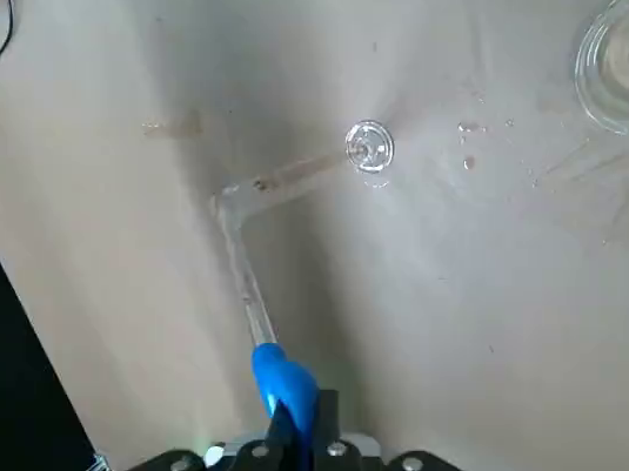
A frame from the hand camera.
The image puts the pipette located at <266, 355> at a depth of 14.9 centimetres.
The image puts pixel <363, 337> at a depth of 64.3 centimetres.
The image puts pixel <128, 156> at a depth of 78.4 centimetres.
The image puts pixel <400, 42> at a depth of 47.1 centimetres.
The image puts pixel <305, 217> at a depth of 62.4 centimetres.
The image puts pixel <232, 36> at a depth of 58.4 centimetres.
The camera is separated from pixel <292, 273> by 67.5 centimetres.
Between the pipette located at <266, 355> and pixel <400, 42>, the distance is 41.4 centimetres.
